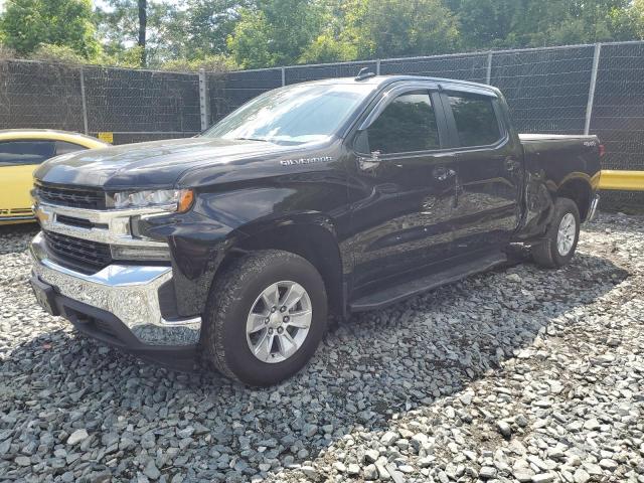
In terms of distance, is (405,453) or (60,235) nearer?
(405,453)

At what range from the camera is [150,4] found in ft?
114

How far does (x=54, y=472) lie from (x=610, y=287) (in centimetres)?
517

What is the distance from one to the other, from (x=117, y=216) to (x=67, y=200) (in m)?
0.54

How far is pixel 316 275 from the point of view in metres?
3.40

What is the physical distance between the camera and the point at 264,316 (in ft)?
10.6

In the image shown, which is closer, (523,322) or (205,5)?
(523,322)

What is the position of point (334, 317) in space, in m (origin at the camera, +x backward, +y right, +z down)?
(-4.41, 0.11, 0.64)

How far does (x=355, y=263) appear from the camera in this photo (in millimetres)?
3676

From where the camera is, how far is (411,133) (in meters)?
4.05

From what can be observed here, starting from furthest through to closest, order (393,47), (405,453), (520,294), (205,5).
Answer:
(205,5) → (393,47) → (520,294) → (405,453)

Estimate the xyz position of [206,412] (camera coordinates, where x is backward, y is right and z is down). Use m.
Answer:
(-3.08, -0.68, 1.00)

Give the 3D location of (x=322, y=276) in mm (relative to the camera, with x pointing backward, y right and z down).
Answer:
(-3654, 4, 242)

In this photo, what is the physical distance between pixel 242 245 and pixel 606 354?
2.79 metres

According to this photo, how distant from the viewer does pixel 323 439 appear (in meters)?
2.86

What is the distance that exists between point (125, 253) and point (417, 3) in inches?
808

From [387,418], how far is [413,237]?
1489mm

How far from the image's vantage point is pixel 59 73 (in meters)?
10.8

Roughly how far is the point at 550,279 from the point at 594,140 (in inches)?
70.9

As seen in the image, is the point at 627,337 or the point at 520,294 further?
the point at 520,294

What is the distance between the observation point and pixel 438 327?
427 cm

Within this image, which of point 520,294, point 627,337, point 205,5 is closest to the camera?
point 627,337

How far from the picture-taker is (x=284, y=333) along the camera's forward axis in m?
3.34
